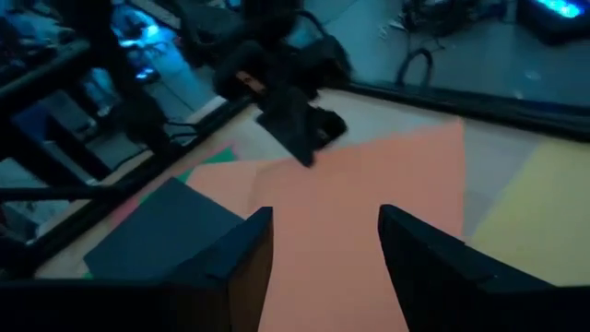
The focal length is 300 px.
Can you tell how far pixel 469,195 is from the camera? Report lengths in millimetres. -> About 368 millimetres.
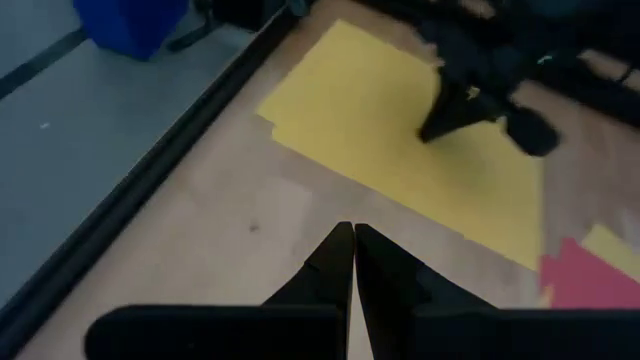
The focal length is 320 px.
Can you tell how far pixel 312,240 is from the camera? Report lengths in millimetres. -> About 291 millimetres.
